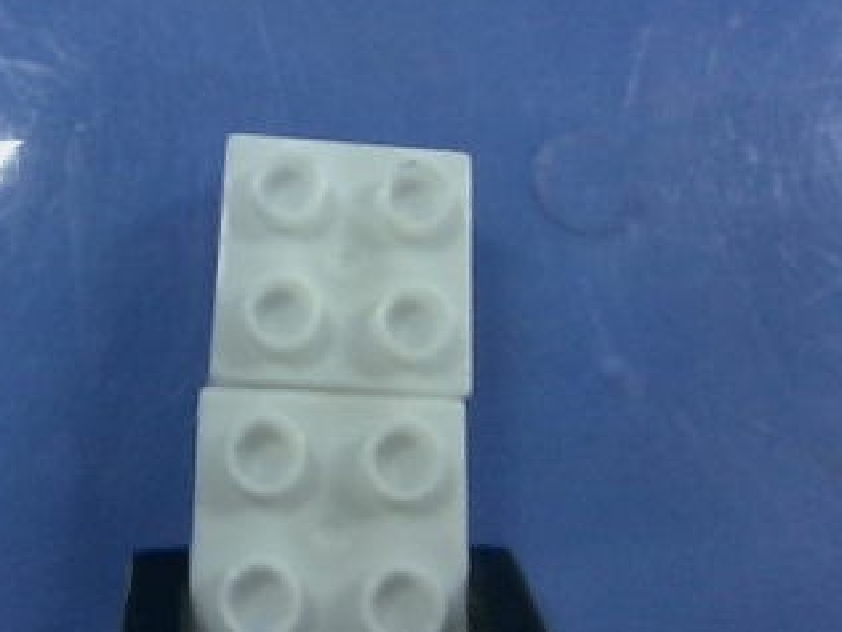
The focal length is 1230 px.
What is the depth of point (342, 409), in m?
0.146
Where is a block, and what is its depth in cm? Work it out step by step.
Pixel: (326, 553)
Edges: (194, 529), (468, 541)
Span in pixels = √((468 − 194)² + (541 − 529)²) = 274 px
Actual span ≈ 3.1 cm
Distance from the camera = focal length × actual span ÷ span in pixels = 1230 × 3.1 ÷ 274 = 13.9 cm
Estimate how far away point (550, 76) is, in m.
0.186
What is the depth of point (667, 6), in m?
0.192
